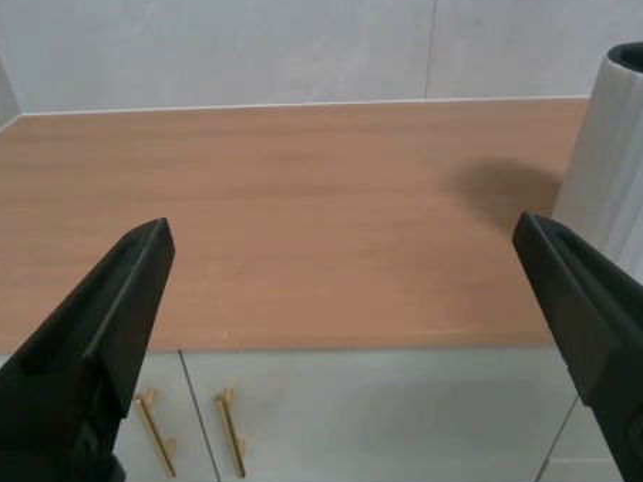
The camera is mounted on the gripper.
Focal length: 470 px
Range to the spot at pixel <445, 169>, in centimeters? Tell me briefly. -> The spot at pixel <445, 169> has a depth from the camera of 66.4 centimeters.
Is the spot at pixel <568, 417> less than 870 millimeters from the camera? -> yes
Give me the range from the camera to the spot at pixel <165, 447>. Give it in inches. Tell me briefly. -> The spot at pixel <165, 447> sits 20.1 inches from the camera.
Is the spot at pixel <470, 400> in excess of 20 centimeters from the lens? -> yes
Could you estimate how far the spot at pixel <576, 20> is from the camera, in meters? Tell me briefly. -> From the viewpoint of this photo, the spot at pixel <576, 20> is 0.844 meters away.
